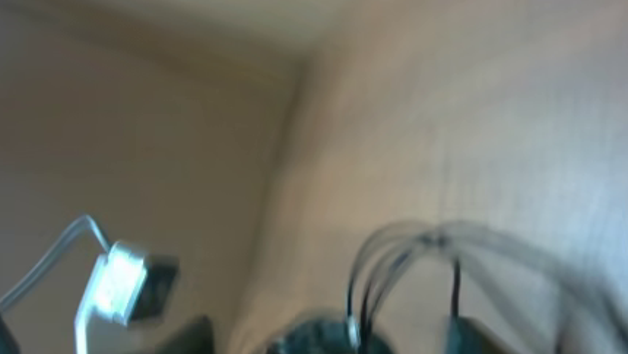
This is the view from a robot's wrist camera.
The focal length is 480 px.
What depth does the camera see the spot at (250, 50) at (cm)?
101.1 cm
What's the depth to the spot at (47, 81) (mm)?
894 mm
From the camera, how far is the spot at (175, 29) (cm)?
96.7 cm
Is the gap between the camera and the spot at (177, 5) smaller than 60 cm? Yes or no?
no
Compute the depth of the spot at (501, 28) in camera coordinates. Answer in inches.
14.6 in
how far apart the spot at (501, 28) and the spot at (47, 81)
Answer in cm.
83.2 cm
